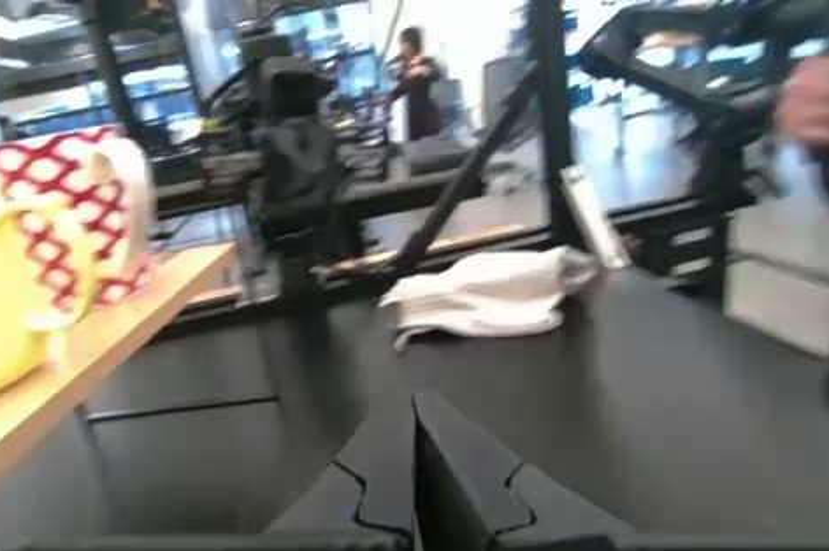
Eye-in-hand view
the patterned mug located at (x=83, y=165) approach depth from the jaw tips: 24.3cm
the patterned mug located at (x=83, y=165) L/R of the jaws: Left
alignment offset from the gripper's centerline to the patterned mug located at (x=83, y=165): 17.2cm left, 2.8cm up
